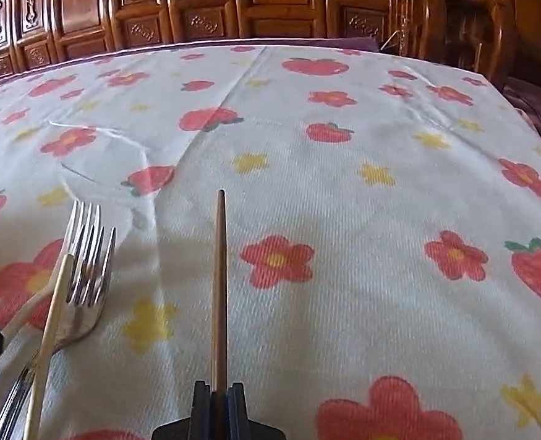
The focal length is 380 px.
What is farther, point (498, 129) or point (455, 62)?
point (455, 62)

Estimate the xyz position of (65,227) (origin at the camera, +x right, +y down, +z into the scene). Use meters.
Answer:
(-0.120, 0.000, 0.204)

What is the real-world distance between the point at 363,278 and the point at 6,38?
171.2 cm

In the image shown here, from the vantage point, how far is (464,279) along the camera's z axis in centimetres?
16.8

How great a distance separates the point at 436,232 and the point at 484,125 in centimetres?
19.9

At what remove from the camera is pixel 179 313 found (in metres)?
0.15

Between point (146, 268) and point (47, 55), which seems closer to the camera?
point (146, 268)

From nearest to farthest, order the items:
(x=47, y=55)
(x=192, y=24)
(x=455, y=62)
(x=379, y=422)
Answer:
(x=379, y=422) < (x=455, y=62) < (x=192, y=24) < (x=47, y=55)

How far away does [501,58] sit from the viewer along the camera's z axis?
51.1 centimetres

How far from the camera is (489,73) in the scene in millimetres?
551

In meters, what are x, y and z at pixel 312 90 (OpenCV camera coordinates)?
(0.043, -0.129, 0.360)

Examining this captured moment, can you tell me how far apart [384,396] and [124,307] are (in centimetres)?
11.5

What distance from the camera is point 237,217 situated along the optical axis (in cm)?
20.3

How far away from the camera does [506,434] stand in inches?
4.23

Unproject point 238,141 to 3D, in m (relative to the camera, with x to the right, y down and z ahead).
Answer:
(-0.022, -0.057, 0.273)

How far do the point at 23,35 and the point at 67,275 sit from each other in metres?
1.56

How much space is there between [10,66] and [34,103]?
3.992 ft

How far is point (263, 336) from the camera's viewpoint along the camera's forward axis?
0.14 m

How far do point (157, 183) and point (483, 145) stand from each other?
0.853 feet

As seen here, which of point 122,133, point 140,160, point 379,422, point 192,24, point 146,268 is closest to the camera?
point 379,422

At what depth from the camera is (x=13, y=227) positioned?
20.9cm

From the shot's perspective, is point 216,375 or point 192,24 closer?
point 216,375

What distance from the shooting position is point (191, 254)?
0.595 ft
